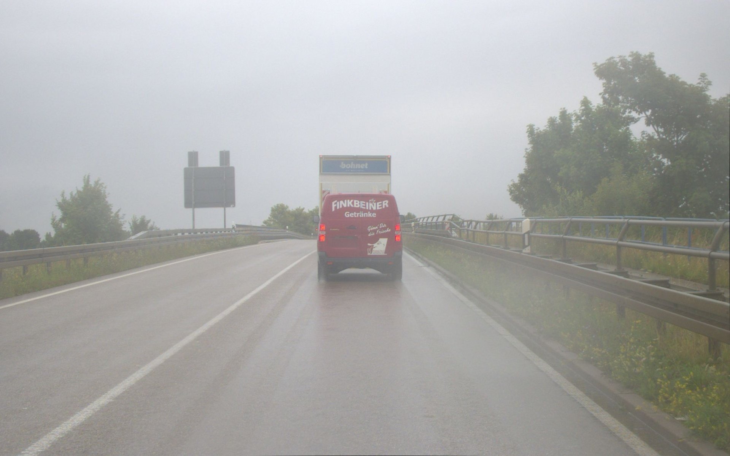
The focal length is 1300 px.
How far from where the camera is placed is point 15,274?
25.0 meters

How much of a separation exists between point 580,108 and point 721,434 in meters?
55.0

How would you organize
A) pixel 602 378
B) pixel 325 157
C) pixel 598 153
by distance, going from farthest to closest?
1. pixel 598 153
2. pixel 325 157
3. pixel 602 378

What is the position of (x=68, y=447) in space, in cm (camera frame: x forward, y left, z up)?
(825, 186, -141)

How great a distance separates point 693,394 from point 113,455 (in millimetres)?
3801

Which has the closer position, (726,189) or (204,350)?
(204,350)

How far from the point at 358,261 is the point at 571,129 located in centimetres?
3659

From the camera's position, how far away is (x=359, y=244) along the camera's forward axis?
27.3 meters

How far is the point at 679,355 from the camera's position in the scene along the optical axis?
12.0 metres

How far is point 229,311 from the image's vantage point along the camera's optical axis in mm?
19466

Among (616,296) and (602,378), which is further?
(616,296)

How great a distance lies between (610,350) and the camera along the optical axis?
11.5 m

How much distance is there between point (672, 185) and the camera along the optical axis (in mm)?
38172

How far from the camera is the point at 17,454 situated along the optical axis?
796 centimetres

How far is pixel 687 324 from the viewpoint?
10616mm

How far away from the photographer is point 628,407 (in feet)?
31.6

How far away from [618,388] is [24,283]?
622 inches

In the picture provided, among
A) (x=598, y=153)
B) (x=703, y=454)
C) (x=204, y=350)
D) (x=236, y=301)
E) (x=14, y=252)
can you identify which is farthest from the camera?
(x=598, y=153)

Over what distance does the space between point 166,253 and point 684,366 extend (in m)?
29.4

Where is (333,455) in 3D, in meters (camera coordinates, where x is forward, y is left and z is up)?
(8.08, 0.18, -1.43)

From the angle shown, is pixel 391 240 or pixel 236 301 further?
pixel 391 240

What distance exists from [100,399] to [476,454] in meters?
3.52

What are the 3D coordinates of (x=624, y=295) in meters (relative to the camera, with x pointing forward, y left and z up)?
(13.53, -2.71, -0.75)
